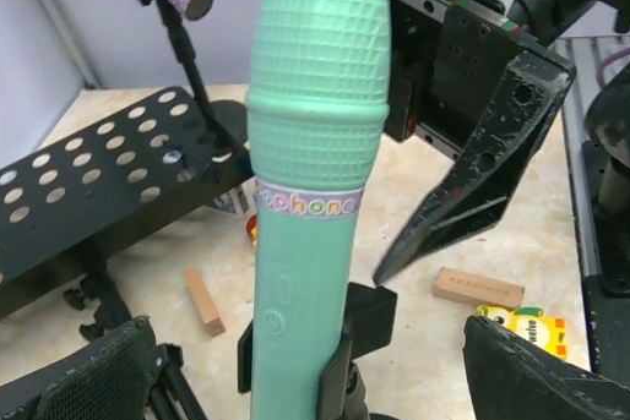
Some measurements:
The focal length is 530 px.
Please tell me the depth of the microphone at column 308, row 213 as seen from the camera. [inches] 6.5
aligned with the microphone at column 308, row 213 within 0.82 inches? Yes.
